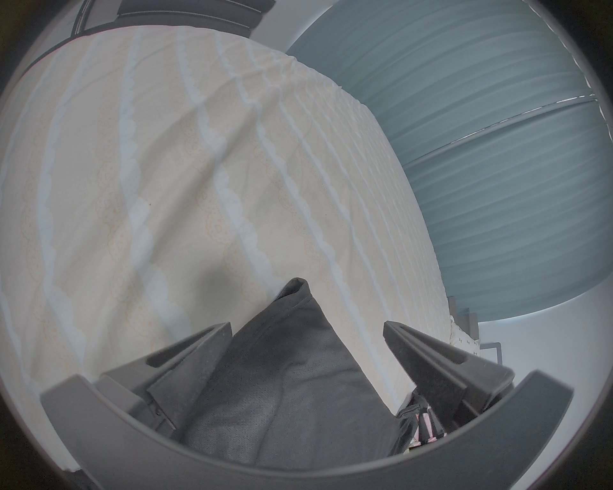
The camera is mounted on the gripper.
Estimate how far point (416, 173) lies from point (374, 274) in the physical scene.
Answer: It's about 1235 millimeters.
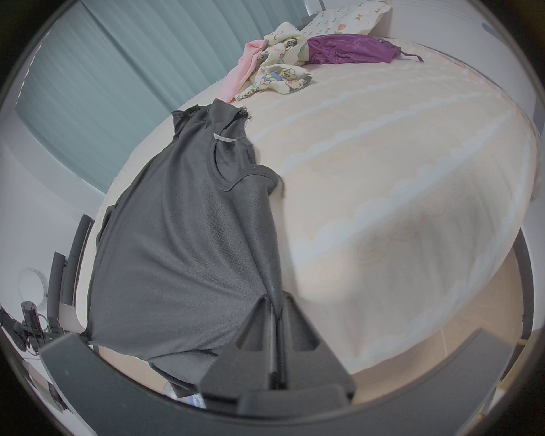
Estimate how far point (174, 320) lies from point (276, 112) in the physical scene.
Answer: It's about 275 millimeters.
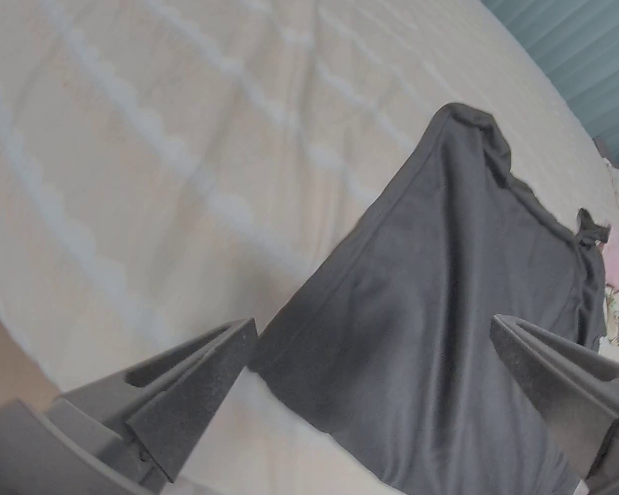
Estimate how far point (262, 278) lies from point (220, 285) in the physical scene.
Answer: It's about 23 millimeters.
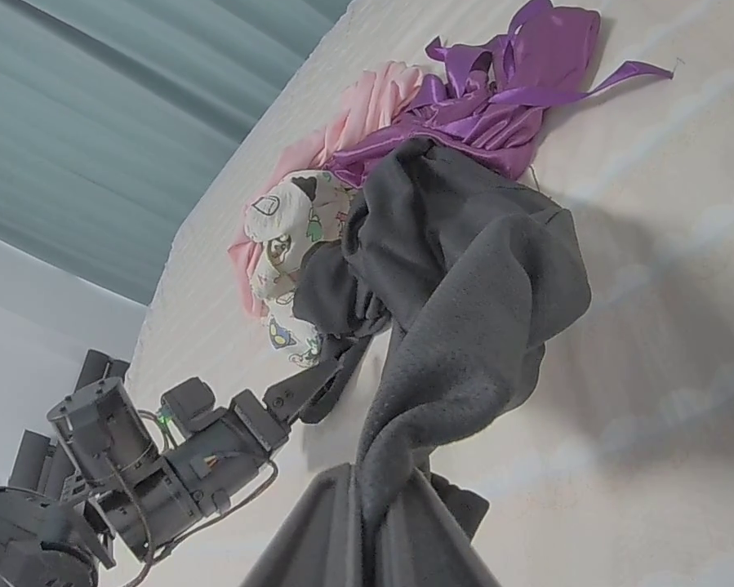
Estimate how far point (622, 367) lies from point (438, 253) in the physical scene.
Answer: It's about 130 millimeters.
